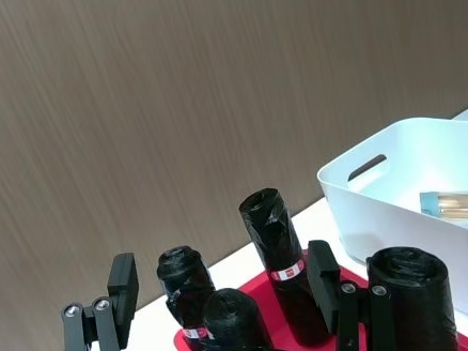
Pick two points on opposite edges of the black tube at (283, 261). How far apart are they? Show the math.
Actual size ≈ 16.0 cm
Endpoints: (256, 193), (316, 344)
Size in the image = √((316 - 256)² + (344 - 193)²) = 162 px
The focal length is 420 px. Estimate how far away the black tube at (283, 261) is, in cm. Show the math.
Distance from the camera = focal length · actual size / size in the image = 420 · 16.0 / 162 = 41.5 cm
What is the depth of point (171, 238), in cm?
57.6
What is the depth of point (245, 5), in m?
0.579
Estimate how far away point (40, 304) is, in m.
0.508
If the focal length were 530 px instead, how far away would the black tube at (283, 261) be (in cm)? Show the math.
Distance from the camera = focal length · actual size / size in the image = 530 · 16.0 / 162 = 52.3 cm
